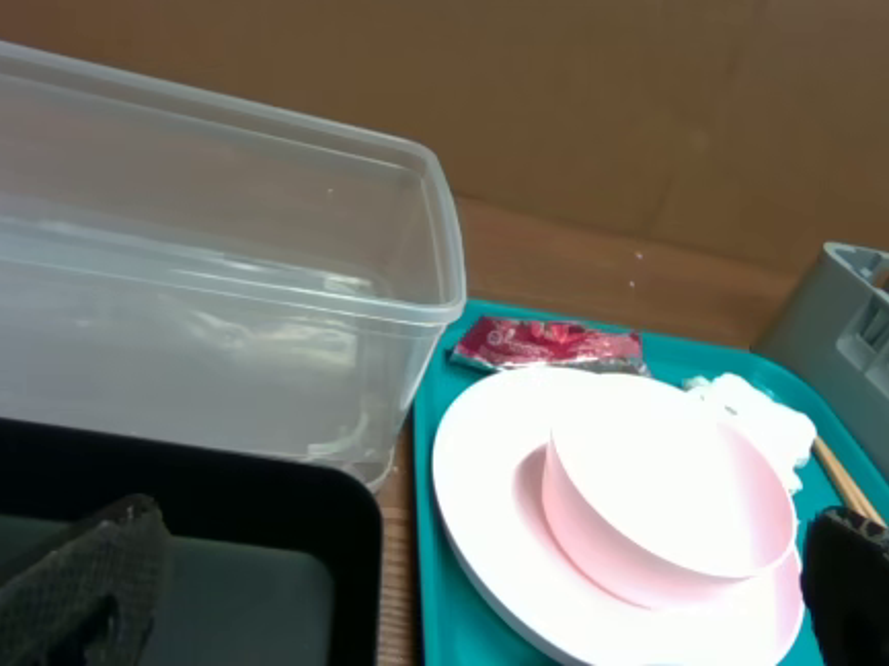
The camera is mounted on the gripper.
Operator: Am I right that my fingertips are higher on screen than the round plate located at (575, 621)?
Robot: Yes.
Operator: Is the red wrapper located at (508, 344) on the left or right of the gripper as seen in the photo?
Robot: I'd say right.
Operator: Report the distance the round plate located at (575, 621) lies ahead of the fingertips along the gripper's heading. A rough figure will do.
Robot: Approximately 11 cm.
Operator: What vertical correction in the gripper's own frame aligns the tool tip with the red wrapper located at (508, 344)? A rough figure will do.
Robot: Go 13 cm down.
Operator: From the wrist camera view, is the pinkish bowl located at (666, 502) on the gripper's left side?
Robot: no
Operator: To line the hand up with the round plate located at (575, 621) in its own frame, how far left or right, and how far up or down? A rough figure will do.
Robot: You'd move 4 cm right and 16 cm down.
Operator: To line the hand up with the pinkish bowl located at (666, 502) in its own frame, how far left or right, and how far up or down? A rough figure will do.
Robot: Shift 9 cm right and 18 cm down.
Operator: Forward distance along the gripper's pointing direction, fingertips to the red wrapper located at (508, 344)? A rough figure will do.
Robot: Around 28 cm forward.
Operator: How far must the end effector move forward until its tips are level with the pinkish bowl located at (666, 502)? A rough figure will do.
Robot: I'd say 19 cm.
